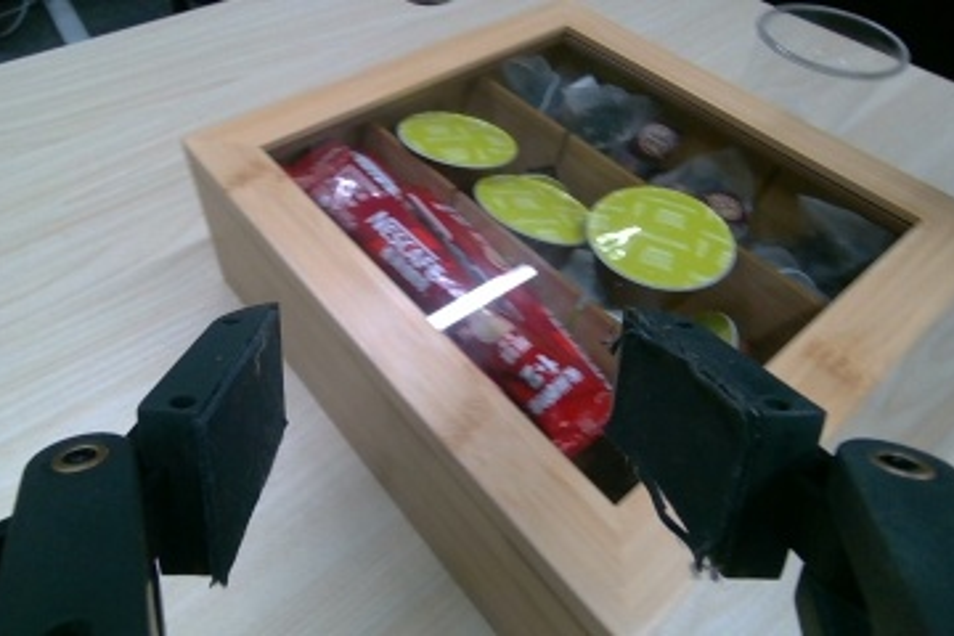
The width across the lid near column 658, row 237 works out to 2.1in.
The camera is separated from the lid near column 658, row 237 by 8.5in.
